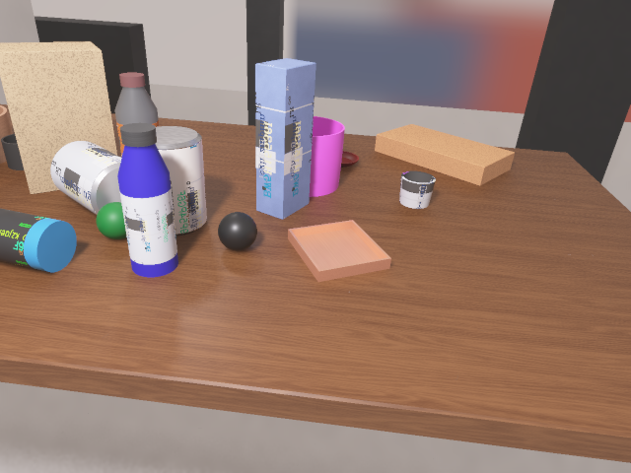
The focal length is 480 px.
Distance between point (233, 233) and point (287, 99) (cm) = 16.2
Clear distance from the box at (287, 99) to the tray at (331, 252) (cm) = 4.7
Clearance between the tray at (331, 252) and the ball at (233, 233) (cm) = 4.0
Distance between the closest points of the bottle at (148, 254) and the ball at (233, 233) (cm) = 4.6
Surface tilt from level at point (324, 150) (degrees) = 89
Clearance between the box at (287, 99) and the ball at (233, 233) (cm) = 6.6
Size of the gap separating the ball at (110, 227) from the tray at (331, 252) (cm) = 17.1
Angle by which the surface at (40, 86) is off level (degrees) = 90
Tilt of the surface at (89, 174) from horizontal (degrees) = 47
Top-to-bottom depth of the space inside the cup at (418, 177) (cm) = 3.2
